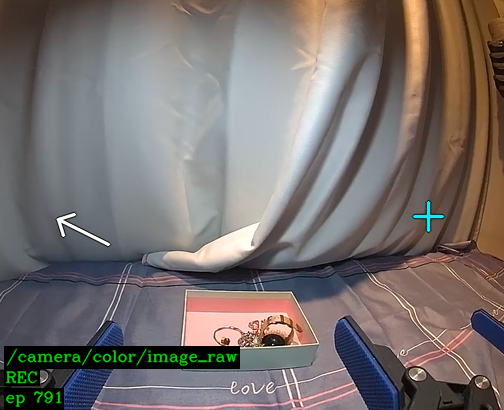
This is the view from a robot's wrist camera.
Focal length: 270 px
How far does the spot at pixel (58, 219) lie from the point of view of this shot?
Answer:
0.484 metres
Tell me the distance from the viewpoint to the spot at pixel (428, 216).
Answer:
0.725 metres
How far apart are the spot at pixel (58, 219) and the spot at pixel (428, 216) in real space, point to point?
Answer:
1.033 metres
